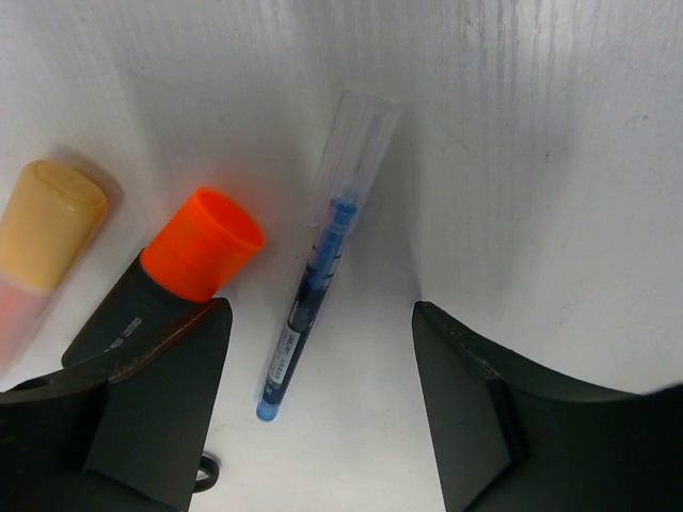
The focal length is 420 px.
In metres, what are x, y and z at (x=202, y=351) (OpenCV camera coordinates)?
(-0.039, 0.026, 0.121)

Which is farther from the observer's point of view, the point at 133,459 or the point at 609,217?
the point at 609,217

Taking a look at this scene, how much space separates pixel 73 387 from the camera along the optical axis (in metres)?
0.071

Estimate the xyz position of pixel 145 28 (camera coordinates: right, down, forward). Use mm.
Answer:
(-50, -61, 108)

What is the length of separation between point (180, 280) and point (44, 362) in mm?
100

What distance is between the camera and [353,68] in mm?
111

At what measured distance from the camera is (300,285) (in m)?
0.150

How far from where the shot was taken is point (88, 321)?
0.492ft

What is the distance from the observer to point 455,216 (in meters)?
0.134

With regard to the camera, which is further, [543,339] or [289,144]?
[543,339]

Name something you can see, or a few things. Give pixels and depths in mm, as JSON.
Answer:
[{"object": "orange-black highlighter", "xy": [195, 252], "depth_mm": 129}, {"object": "thin blue pen", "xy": [318, 280], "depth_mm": 145}, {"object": "peach highlighter", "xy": [49, 224], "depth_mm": 126}]

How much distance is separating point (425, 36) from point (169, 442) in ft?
0.389

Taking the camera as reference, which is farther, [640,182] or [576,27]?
[640,182]

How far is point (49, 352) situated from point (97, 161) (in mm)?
99

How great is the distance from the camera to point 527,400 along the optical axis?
6.4cm

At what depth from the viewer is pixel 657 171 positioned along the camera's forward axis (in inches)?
4.83

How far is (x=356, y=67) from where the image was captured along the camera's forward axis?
111 millimetres

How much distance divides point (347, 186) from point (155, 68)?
0.063 meters
